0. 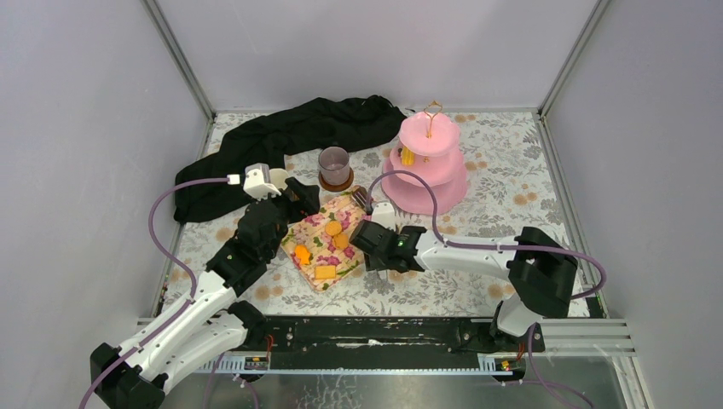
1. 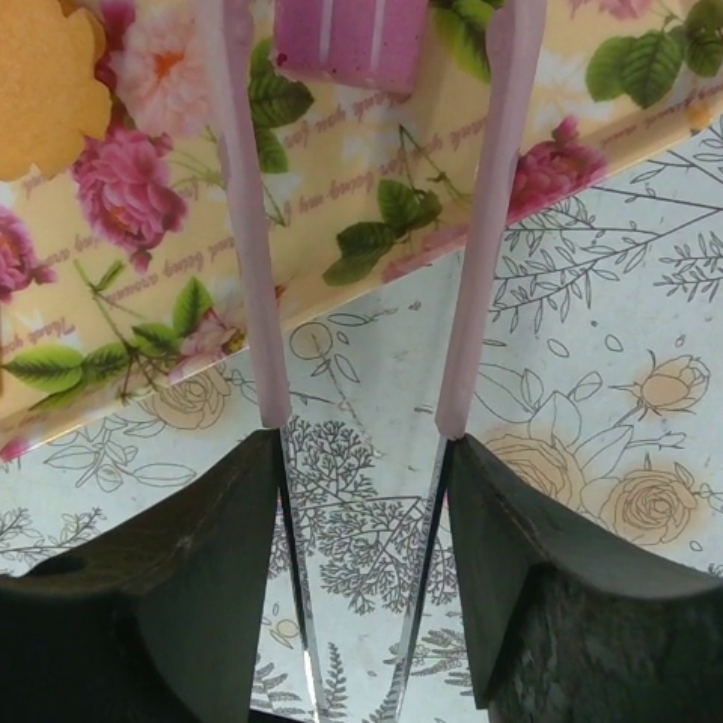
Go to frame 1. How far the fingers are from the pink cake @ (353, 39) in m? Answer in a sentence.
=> The Euclidean distance from the gripper fingertips to the pink cake @ (353, 39) is 0.089 m.
